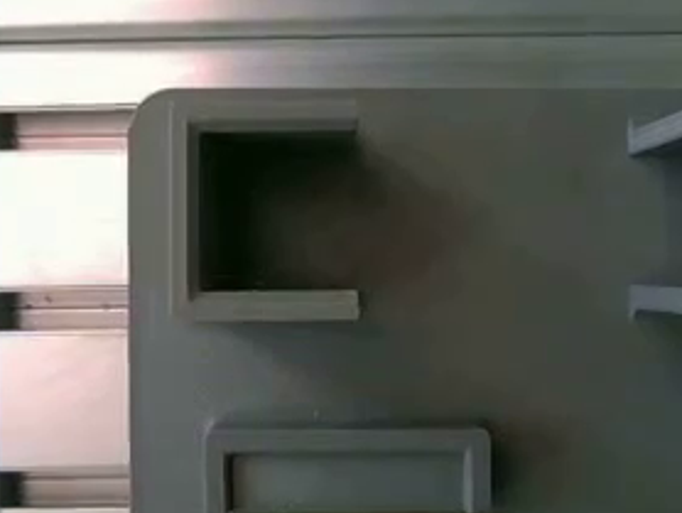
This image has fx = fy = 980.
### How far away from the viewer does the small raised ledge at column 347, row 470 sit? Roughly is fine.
~8 inches.

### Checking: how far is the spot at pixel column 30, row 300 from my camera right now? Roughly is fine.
~9 inches.

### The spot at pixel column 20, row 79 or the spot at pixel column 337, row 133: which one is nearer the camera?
The spot at pixel column 337, row 133.

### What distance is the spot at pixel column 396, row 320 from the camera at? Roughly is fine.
~8 inches.

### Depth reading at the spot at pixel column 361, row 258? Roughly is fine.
~8 inches.

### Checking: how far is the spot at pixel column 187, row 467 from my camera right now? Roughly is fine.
~8 inches.

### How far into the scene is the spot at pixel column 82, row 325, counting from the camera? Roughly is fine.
~9 inches.

